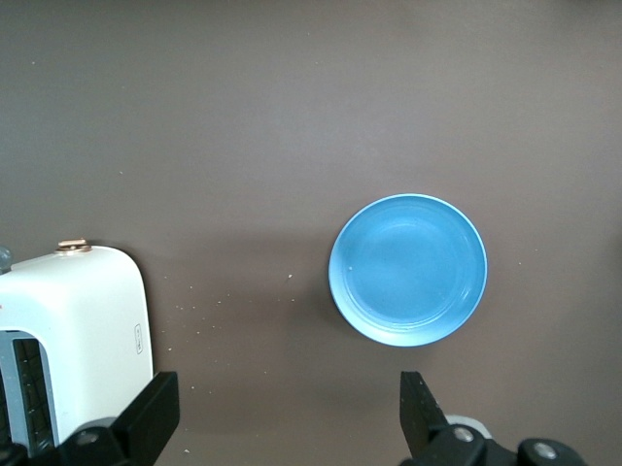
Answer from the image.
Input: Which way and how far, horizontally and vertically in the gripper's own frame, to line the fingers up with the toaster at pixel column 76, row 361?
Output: Move the gripper 0.222 meters to the left and 0.077 meters down.
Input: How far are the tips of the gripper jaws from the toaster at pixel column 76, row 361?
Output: That's about 0.304 meters.
